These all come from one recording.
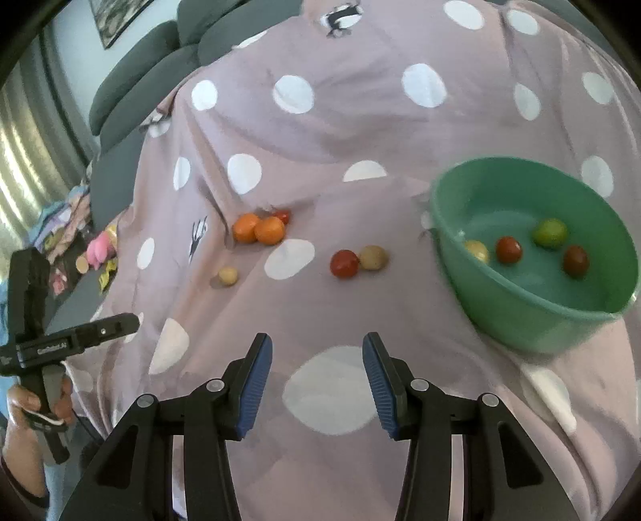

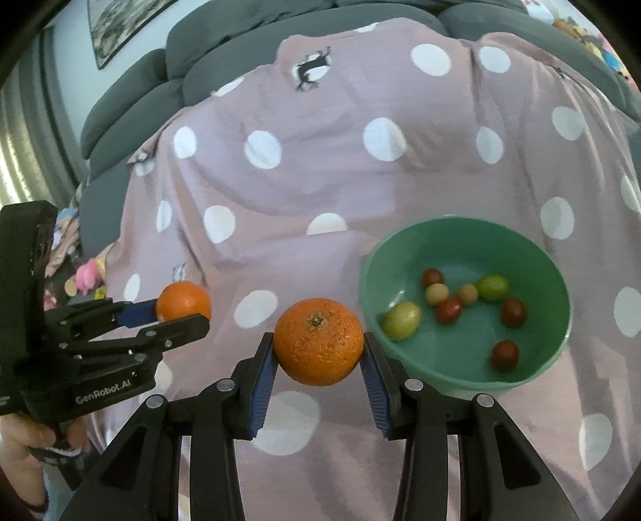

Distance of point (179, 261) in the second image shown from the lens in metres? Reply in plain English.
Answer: The distance from the camera to point (179, 261) in the second image shown is 0.400 m.
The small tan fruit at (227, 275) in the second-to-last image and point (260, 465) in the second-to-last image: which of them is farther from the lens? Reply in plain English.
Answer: Of the small tan fruit at (227, 275) in the second-to-last image and point (260, 465) in the second-to-last image, the one sitting further away is the small tan fruit at (227, 275) in the second-to-last image.
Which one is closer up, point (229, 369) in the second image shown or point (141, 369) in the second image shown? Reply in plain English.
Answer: Between point (141, 369) in the second image shown and point (229, 369) in the second image shown, the nearer to the camera turns out to be point (141, 369) in the second image shown.
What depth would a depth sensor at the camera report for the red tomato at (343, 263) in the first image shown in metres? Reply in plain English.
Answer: From the lens, the red tomato at (343, 263) in the first image shown is about 0.233 m away.
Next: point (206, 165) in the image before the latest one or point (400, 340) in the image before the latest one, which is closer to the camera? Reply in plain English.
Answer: Looking at point (206, 165) in the image before the latest one and point (400, 340) in the image before the latest one, the camera sits closer to point (400, 340) in the image before the latest one.
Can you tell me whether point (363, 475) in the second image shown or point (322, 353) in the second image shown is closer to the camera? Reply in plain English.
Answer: Of point (363, 475) in the second image shown and point (322, 353) in the second image shown, the shallower in depth is point (322, 353) in the second image shown.
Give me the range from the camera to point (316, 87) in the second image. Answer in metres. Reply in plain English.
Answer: Point (316, 87) in the second image sits 0.315 m from the camera.
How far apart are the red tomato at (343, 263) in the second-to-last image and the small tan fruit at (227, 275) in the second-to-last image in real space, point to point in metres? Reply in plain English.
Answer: The distance of the red tomato at (343, 263) in the second-to-last image from the small tan fruit at (227, 275) in the second-to-last image is about 0.149 m.
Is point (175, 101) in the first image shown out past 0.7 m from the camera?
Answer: no
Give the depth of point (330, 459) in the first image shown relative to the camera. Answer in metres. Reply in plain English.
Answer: The depth of point (330, 459) in the first image shown is 0.116 m.
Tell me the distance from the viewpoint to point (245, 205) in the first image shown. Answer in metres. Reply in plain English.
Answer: The depth of point (245, 205) in the first image shown is 0.368 m.
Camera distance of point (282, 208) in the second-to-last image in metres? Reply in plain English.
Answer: The depth at point (282, 208) in the second-to-last image is 0.357 m.
